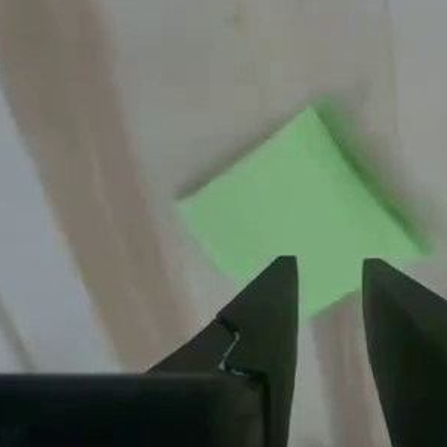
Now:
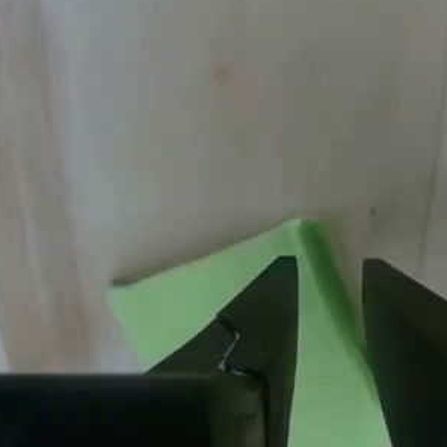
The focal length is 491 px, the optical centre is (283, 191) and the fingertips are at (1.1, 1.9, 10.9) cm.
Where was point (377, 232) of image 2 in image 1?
[365, 103]
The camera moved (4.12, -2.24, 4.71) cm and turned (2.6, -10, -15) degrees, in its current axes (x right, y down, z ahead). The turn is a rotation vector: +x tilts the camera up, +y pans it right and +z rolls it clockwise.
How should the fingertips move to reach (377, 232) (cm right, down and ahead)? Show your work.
Same point in image 1: (365, 103)
Lens distortion: small
Without the rotation = (365, 103) rotated by (-2.6, 10, 15) degrees = (473, 159)
Shift in x = 473 - 377 = 96 px
Pixels from centre = 473 - 283 = 190 px
Depth = (focal length × move right - pixels from centre × move ahead) / shift = (491 × 4.12 - 190 × 4.71) / 96 = (2022.92 - 894.9) / 96 = 1128.02 / 96 = 11.8 cm
Right of the camera = (x - centre x) × depth / focal length = (377 - 283) × 11.8 / 491 = 2.3 cm
Down from the camera = (y - centre y) × depth / focal length = (232 - 191) × 11.8 / 491 = 1.0 cm
From the fingertips = (right, down, depth) - fingertips = (2.3, 1.0, 11.8) - (1.1, 1.9, 10.9) = (1.2, -0.9, 0.9) cm
If I closed now, would that point be between the fingertips? maybe
